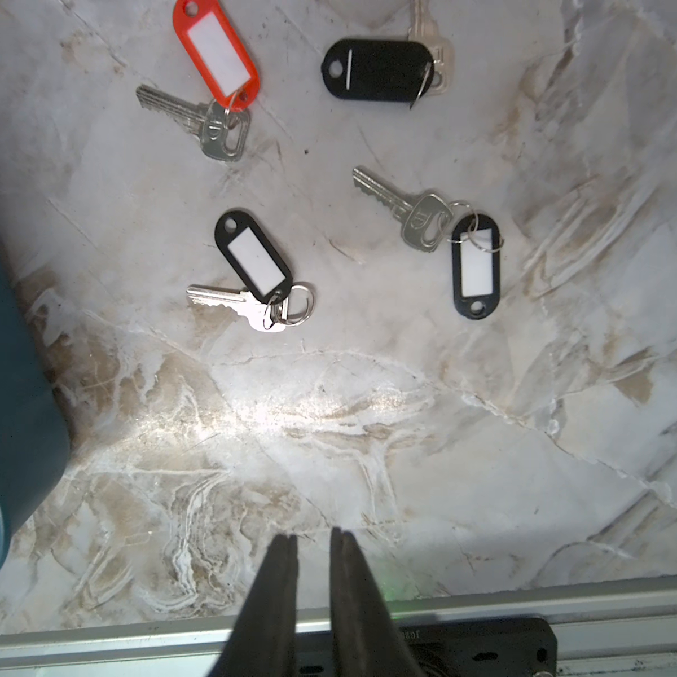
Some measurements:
- Tool tip up/down in camera frame to the red key tag at (207, 36): Up
- fingertips to the red key tag at (207, 36) along approach axis: 14.1 centimetres
